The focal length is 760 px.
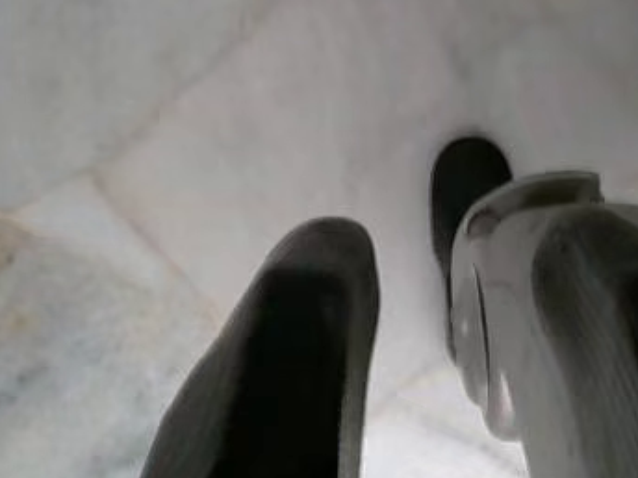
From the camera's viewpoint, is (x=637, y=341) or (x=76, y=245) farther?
(x=76, y=245)

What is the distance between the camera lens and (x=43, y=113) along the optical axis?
69.3cm

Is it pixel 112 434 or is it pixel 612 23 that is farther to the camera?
pixel 112 434

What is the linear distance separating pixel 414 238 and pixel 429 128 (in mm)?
94

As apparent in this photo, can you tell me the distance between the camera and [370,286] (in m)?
0.096

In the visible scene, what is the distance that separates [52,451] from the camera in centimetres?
72.8

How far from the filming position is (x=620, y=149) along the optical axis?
0.610m

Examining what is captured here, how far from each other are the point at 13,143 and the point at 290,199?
25.5 centimetres

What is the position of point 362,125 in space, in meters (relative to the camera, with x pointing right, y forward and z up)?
(0.038, 0.644, 0.098)

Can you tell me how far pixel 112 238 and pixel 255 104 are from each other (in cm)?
17.5

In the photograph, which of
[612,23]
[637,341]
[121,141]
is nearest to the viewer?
[637,341]

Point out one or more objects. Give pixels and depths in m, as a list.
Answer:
- pale floor tiles (43, 41): 0.686 m

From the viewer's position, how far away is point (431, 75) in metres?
0.630

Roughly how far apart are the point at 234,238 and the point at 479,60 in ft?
0.857

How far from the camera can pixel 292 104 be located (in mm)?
652

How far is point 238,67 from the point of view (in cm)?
65.7

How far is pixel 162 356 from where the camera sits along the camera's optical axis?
69.8cm

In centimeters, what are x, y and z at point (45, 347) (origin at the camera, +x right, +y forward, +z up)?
(-24.4, 71.8, -9.7)
